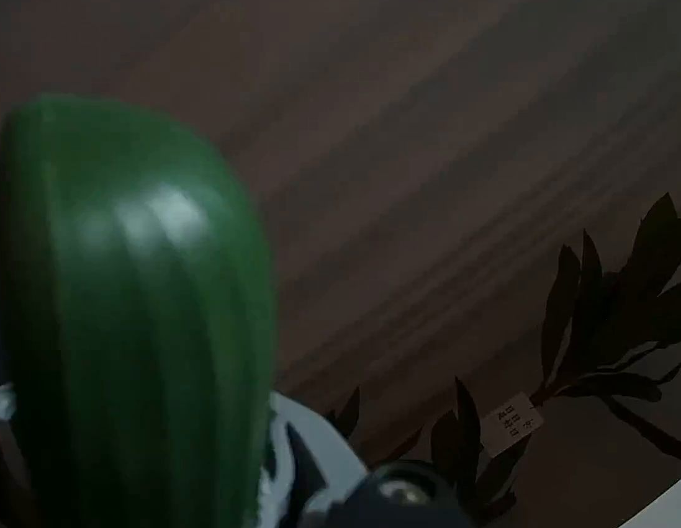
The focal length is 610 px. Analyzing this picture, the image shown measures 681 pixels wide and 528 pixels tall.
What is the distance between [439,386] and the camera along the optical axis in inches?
64.11

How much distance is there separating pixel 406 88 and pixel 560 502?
0.883m

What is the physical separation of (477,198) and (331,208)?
32.7cm

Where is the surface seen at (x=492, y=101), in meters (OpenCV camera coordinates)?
(0.305, -0.314, 1.251)

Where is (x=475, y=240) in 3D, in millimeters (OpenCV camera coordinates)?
(294, -50, 1409)

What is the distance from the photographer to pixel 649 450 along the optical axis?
1.328 meters

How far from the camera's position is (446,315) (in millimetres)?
1498

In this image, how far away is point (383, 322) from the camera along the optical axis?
142.2 centimetres

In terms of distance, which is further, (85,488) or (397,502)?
(397,502)

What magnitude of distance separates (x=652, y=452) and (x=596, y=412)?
0.473 ft

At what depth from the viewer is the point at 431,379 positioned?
5.256ft

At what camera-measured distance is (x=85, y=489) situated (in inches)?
2.56

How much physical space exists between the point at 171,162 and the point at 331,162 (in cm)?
111.1

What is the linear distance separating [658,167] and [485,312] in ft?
1.789

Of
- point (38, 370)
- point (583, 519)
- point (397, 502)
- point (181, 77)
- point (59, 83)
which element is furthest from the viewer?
point (583, 519)

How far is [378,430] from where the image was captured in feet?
5.257

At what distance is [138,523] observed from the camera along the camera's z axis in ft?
0.227

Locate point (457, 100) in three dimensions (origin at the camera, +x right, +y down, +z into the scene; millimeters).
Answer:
(231, -309, 1212)

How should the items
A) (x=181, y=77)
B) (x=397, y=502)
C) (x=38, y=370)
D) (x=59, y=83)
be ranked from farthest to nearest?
(x=181, y=77), (x=59, y=83), (x=397, y=502), (x=38, y=370)

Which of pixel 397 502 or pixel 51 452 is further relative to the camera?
pixel 397 502

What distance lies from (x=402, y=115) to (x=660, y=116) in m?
0.685

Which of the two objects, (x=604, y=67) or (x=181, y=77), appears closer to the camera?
(x=181, y=77)

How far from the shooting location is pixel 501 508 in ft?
4.424
